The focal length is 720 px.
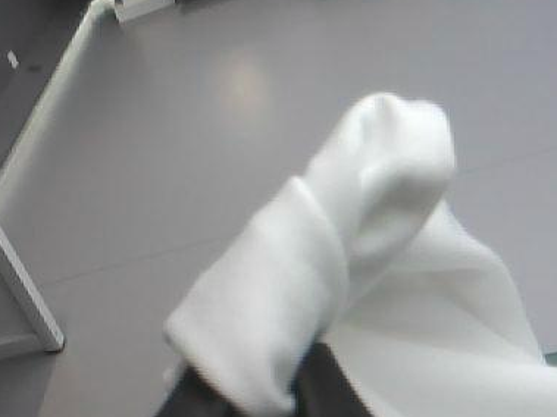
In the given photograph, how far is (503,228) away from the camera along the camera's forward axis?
81.11 inches

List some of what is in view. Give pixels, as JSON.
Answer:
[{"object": "T-shirt", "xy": [385, 223]}]

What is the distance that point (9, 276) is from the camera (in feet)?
7.618

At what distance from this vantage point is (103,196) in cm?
314.5

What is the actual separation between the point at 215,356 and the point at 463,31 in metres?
3.325

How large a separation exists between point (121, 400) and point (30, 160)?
1.913m

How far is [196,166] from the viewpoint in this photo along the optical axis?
10.065ft

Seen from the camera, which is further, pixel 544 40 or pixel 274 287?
pixel 544 40

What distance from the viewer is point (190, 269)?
2532 mm

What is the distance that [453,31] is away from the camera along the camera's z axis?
10.683ft

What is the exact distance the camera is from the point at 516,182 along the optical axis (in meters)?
2.213

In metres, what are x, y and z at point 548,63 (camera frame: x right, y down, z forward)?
(1.006, -0.541, 2.745)

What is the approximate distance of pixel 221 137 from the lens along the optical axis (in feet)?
10.521

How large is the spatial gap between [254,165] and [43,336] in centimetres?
103.0

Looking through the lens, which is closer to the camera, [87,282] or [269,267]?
[269,267]

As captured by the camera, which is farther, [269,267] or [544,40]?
[544,40]

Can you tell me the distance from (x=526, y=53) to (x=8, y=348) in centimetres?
221.5

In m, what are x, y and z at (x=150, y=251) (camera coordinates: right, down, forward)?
(-0.472, 0.160, 2.673)
